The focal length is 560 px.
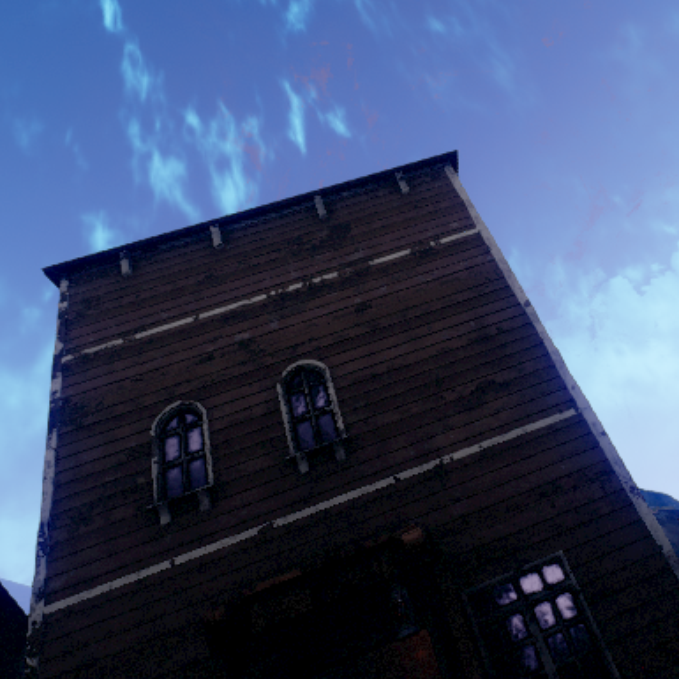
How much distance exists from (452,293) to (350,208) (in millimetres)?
3055

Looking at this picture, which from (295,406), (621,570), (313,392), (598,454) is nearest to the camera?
(621,570)

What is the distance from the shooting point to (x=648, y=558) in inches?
281

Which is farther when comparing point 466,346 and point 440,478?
point 466,346

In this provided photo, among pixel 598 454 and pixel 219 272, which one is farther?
pixel 219 272

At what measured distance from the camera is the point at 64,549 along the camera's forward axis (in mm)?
8980

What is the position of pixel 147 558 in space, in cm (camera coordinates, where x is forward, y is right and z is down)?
(865, -251, 290)

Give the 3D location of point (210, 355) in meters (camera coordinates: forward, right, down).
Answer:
(10.24, -2.12, 0.21)

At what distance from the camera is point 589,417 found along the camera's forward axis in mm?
8186

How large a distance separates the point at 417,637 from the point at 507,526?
6.92 meters

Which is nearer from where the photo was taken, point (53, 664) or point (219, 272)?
point (53, 664)

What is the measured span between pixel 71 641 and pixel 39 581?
977mm

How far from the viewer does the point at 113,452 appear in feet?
31.5

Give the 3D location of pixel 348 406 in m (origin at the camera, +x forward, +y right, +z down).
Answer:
(9.17, 0.20, 1.01)

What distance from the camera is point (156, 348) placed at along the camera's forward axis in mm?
10545

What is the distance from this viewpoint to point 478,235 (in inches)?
412

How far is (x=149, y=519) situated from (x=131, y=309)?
3.97m

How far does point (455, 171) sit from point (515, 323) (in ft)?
14.2

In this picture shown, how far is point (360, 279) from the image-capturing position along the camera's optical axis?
10.5m

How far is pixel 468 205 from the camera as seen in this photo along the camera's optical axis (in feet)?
35.7

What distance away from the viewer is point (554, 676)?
22.4 ft

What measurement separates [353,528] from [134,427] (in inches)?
155

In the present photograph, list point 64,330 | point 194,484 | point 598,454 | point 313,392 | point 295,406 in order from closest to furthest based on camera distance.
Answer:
1. point 598,454
2. point 295,406
3. point 64,330
4. point 313,392
5. point 194,484
